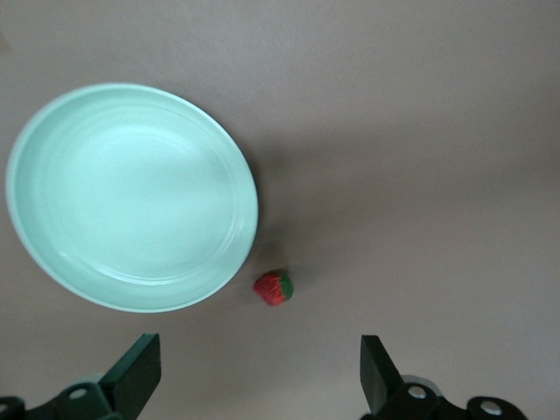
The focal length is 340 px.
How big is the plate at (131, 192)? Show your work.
True span ~ 19.7 cm
Edges: (17, 140), (247, 255)
Span in pixels = sqrt((247 - 17)**2 + (255 - 140)**2) = 257 px
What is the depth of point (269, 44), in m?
0.27
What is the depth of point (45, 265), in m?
0.29
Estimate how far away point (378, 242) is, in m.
0.34
